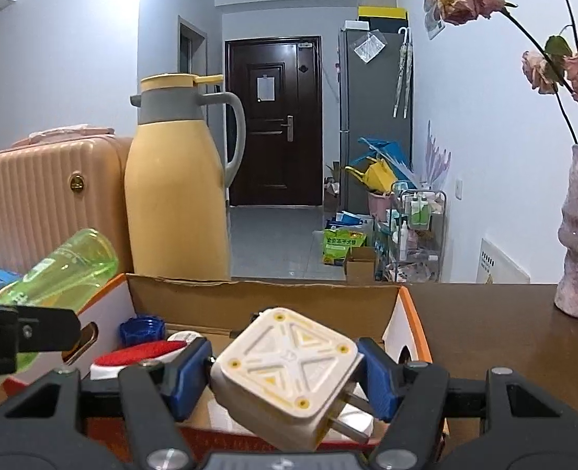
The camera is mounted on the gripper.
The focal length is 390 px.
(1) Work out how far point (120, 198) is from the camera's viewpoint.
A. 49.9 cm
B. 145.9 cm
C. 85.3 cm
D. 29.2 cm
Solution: A
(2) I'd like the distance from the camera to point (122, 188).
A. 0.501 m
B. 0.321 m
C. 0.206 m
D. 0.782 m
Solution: A
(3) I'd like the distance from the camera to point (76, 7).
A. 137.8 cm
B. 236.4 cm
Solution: B
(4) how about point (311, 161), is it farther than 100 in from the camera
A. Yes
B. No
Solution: A
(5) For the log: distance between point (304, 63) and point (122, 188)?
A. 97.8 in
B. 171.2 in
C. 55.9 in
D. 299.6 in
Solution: B
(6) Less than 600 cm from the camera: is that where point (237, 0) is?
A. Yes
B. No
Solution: A
